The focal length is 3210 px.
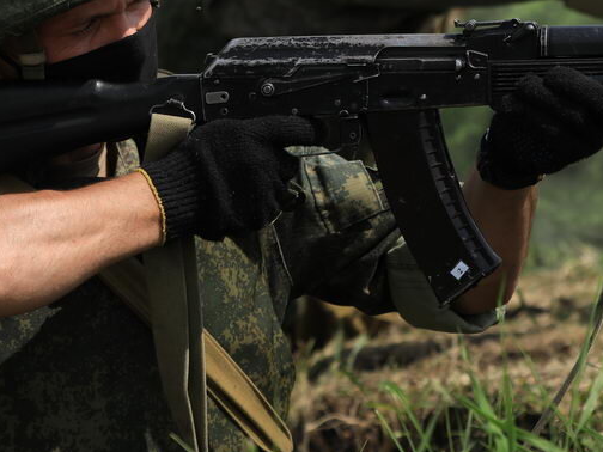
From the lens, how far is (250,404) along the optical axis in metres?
6.20

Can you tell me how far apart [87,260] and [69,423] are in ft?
1.81

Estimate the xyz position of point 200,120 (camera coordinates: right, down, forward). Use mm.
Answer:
(-192, -201, 6106)

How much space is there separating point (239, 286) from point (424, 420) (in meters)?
2.34

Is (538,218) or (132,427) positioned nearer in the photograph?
(132,427)

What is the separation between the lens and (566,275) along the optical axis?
447 inches

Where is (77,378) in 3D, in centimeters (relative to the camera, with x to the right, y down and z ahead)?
(-41, 28, 594)

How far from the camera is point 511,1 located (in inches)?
376

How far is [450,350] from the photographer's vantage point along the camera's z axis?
32.1 ft

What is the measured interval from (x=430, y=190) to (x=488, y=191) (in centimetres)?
15

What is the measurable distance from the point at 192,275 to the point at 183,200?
0.82ft

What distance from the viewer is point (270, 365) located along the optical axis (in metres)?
6.35

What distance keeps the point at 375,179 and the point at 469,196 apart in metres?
0.34

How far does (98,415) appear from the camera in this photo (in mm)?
5966

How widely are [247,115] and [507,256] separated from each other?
63 centimetres

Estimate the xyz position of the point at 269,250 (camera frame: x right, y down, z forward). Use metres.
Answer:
(-0.06, 0.05, 6.43)

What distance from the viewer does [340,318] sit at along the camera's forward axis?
1054 centimetres

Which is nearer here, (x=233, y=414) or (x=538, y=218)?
(x=233, y=414)

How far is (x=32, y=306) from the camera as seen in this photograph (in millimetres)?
5458

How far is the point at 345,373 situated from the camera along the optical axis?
8108 millimetres
